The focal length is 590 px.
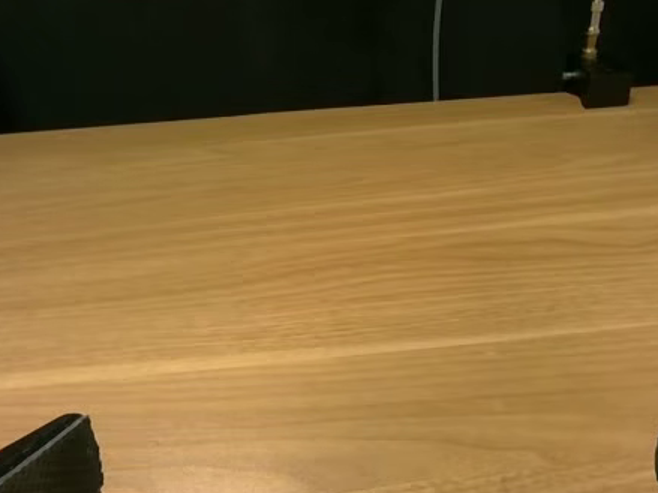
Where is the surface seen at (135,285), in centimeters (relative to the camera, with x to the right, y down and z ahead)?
(-12.1, 2.4, 37.6)

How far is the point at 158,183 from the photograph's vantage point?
48.7 centimetres

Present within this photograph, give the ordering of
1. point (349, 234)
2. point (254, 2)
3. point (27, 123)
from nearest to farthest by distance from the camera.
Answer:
point (349, 234)
point (254, 2)
point (27, 123)

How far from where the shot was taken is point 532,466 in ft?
0.803

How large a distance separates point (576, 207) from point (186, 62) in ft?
1.496

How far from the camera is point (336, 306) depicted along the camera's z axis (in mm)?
343

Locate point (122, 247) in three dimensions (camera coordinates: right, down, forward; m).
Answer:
(-0.141, 0.001, 0.412)

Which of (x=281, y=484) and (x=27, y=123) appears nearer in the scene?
(x=281, y=484)

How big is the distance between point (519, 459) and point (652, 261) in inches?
7.01

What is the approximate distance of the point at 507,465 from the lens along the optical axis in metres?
0.247

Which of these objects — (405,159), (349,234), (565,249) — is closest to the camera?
(565,249)

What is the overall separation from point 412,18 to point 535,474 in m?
0.531

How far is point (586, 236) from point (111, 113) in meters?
0.546

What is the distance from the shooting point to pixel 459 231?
39.6 cm

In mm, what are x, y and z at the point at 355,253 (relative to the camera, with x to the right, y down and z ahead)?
(18, 5, 384)

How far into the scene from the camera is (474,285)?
1.140 feet

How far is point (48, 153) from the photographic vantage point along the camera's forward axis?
555 mm

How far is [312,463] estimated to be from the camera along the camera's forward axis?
258 mm

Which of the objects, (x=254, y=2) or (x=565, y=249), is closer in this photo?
(x=565, y=249)

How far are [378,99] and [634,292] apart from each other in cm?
43.1

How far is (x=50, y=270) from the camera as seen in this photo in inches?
15.62

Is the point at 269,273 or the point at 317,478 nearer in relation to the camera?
the point at 317,478

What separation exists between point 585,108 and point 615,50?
0.563 feet
